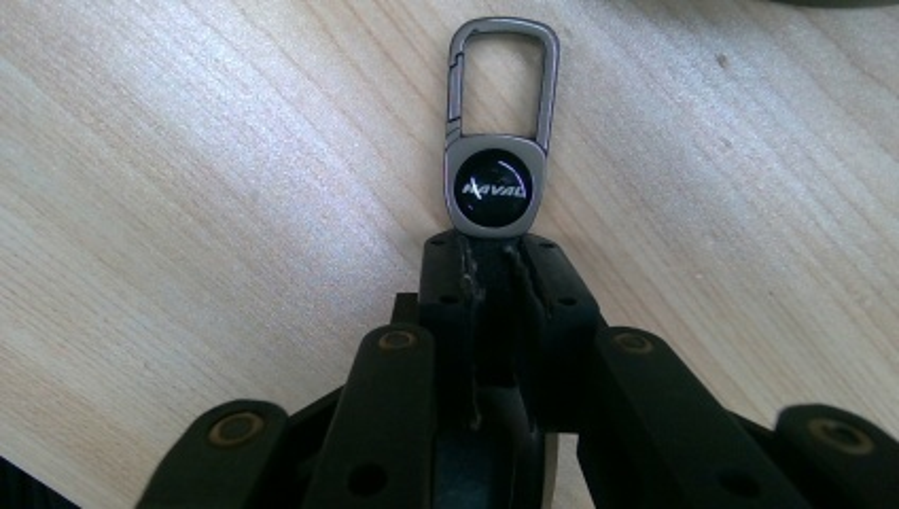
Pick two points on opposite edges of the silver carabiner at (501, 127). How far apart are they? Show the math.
True span ≈ 2.1 cm
Edge pixels: (448, 124), (549, 130)
Apparent span = √((549 - 448)² + (130 - 124)²) = 101 px
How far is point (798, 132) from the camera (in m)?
0.097
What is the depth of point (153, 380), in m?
0.116
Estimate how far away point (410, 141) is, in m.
0.099
